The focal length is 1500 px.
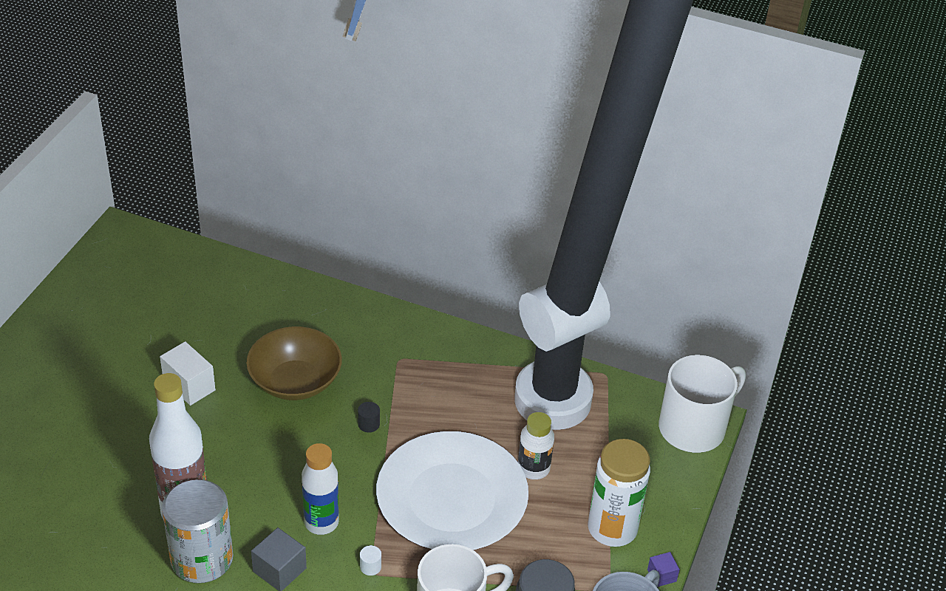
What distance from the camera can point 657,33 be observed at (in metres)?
1.47

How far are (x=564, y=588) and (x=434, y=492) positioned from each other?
30.3 centimetres

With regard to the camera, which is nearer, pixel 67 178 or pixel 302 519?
pixel 302 519

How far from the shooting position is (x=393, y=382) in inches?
79.23

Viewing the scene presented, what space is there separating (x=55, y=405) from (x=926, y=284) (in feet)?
7.12

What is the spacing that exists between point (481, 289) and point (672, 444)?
22.97 inches

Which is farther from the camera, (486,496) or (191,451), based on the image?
(486,496)

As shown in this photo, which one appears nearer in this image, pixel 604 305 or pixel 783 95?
pixel 604 305

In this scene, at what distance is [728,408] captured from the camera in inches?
75.26

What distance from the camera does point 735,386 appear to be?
6.272 feet

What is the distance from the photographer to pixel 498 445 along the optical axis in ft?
6.28

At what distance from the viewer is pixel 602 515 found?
179.5 centimetres

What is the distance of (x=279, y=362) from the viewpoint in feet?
6.63

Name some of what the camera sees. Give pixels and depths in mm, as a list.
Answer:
- bowl [294,363]: 2023 mm
- jar [618,492]: 1754 mm

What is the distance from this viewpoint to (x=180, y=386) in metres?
1.68

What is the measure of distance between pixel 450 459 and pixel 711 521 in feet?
2.75

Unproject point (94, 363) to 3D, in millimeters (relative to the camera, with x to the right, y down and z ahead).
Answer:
(-508, 91, 2012)

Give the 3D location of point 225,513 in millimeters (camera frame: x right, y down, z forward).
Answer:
(-284, 250, 1714)
